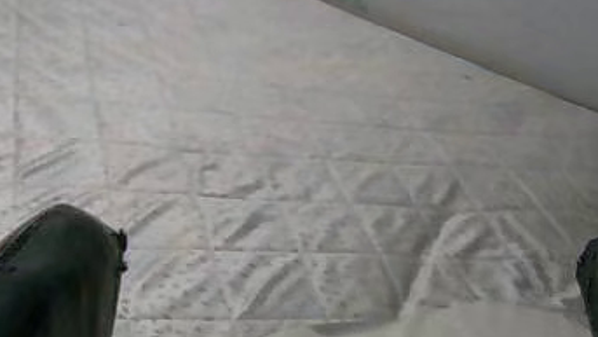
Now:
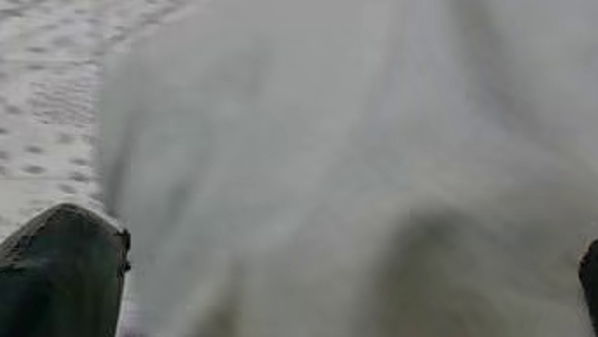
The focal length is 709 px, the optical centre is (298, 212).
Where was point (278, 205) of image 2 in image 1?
out of view
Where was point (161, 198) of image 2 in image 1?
out of view
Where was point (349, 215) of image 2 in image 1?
out of view
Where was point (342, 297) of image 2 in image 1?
out of view
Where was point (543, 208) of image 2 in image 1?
out of view
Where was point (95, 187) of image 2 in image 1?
out of view
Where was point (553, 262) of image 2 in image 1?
out of view
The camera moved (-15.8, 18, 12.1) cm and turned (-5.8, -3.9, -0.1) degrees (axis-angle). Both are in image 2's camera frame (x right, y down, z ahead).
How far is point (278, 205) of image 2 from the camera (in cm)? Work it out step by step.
In image 1: out of view, so can't triangulate
Depth by eye ≈ 15.5 cm
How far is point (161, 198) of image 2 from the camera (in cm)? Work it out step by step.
In image 1: out of view, so can't triangulate
Depth by eye ≈ 21.5 cm
